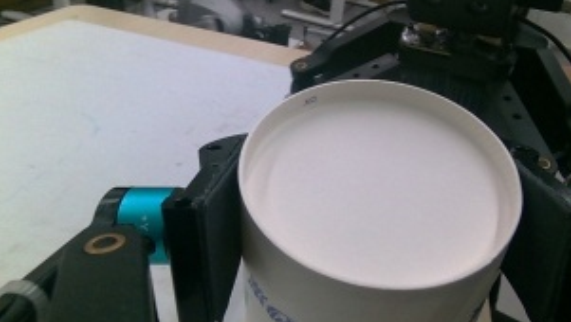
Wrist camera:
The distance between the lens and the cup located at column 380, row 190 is 3.3 in.
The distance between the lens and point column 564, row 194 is 2.9 in.
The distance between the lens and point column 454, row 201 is 3.2 in.
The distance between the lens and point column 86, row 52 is 18.9 in.
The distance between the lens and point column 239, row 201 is 3.6 in.
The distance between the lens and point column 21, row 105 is 14.8 in.
